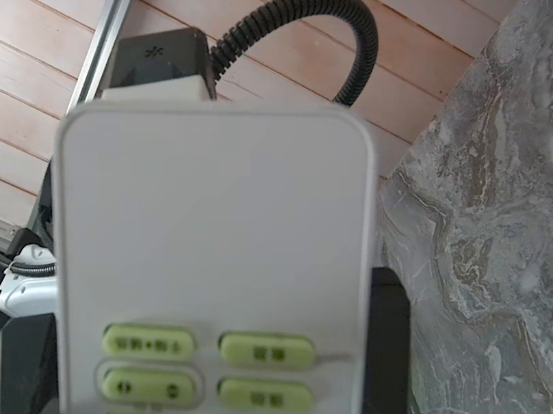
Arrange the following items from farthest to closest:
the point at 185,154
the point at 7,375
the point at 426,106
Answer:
the point at 426,106 → the point at 7,375 → the point at 185,154

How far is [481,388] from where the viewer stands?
430mm

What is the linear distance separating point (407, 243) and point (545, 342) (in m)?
0.199

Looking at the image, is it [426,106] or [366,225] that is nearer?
[366,225]

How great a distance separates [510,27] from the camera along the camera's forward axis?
55.9cm

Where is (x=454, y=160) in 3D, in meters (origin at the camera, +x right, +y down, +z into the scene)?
(0.196, -0.053, 0.564)

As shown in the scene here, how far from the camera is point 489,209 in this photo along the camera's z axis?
1.609 ft

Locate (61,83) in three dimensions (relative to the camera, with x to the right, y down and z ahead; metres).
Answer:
(-0.318, -0.171, 0.619)

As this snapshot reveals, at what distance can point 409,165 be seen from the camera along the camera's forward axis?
63.7 cm

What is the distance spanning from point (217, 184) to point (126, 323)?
0.093 feet

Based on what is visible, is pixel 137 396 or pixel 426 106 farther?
pixel 426 106

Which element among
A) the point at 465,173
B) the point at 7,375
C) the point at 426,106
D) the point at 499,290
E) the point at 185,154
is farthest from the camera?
the point at 426,106

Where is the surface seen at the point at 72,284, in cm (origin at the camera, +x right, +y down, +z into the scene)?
(-3.6, 1.3, 7.6)

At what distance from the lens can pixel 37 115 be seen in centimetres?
63.9

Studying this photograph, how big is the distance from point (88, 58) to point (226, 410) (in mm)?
599

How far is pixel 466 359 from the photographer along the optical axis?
0.453m

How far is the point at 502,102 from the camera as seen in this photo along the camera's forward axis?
1.738 ft

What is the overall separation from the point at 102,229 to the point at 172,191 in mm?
14

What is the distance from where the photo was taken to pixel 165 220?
77 millimetres

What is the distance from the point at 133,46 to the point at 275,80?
0.553 m

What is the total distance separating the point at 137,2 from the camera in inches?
22.96

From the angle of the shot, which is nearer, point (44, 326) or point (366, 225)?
point (366, 225)

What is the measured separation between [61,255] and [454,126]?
0.572 metres
